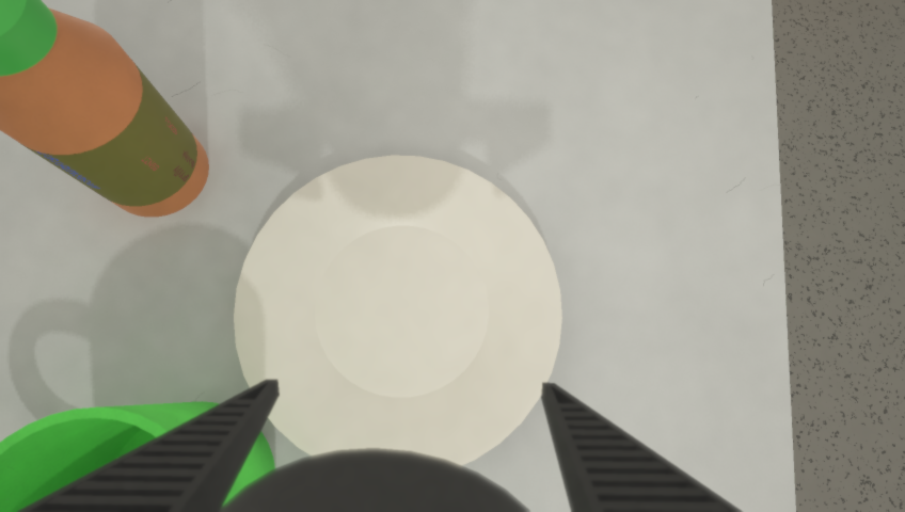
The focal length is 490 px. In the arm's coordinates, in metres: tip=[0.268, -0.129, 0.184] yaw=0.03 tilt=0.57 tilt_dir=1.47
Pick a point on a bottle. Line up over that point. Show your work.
Bottle: pixel (94, 112)
Spot straight below the gripper: (407, 389)
Error right in the picture ≈ -0.110 m
Error up in the picture ≈ 0.089 m
Picture right, in the arm's axes = (cos(yaw), sin(yaw)) = (cos(0.03), sin(0.03)) = (1.000, 0.030)
Picture up, in the arm's axes = (-sin(yaw), cos(yaw)) = (-0.030, 1.000)
Move = error right × picture right + error up × picture up = -0.110 × (1.000, 0.030) + 0.089 × (-0.030, 1.000) = (-0.113, 0.086) m
New position = tip + move = (0.268, -0.129) + (-0.113, 0.086) = (0.155, -0.043) m
Length of the move = √((-0.113)² + 0.086²) = 0.142 m
Lined up already (within 0.02 m)? 0.142 ≥ 0.02, so no
